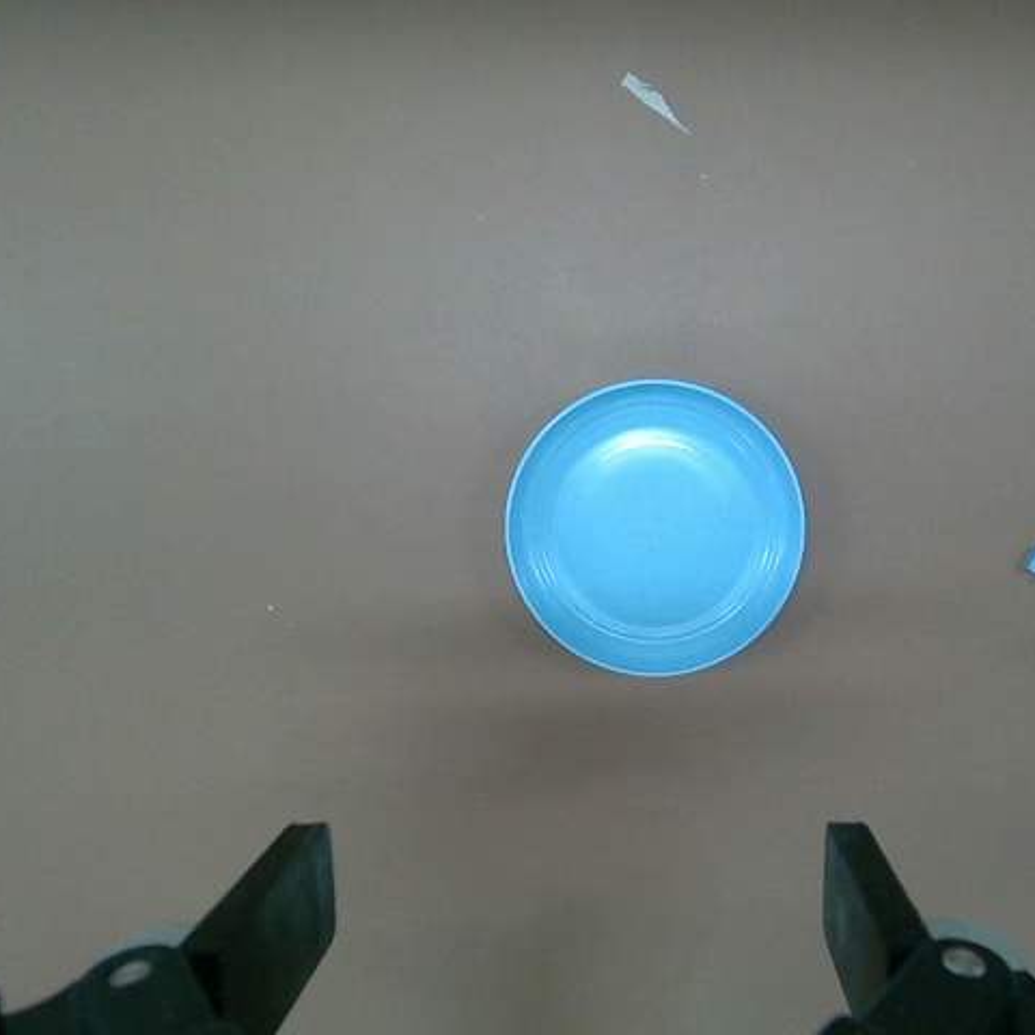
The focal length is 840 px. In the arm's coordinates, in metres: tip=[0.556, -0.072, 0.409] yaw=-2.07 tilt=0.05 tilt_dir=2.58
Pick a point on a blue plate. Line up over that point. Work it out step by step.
Blue plate: pixel (654, 501)
Going straight down, the gripper lands at: (621, 534)
Offset right in the image ≈ 0.023 m
Offset up in the image ≈ 0.022 m
Image right, in the arm's axes = (cos(yaw), sin(yaw)) = (cos(-2.07), sin(-2.07)) = (-0.479, -0.878)
Image up, in the arm's axes = (-sin(yaw), cos(yaw)) = (0.878, -0.479)
Move = offset right × image right + offset up × image up = 0.023 × (-0.479, -0.878) + 0.022 × (0.878, -0.479) = (0.008, -0.031) m
Goal = tip + move = (0.556, -0.072) + (0.008, -0.031) = (0.564, -0.103) m
Length of the move = √(0.008² + (-0.031)²) = 0.032 m
Lined up to begin with (within 0.02 m)? 0.032 ≥ 0.02, so no
